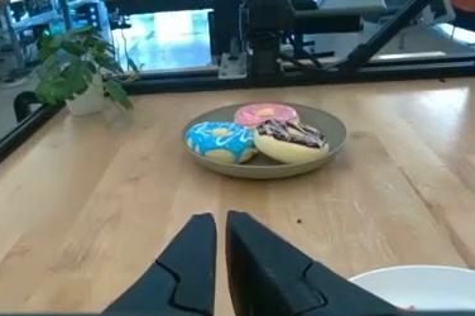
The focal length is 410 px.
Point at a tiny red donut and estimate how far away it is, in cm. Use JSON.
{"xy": [282, 110], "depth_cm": 53.6}
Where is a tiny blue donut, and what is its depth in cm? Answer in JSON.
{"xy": [217, 139], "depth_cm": 46.4}
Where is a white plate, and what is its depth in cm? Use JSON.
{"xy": [420, 286], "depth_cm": 27.2}
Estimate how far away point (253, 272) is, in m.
0.079
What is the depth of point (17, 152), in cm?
56.7
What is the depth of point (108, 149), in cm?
54.8
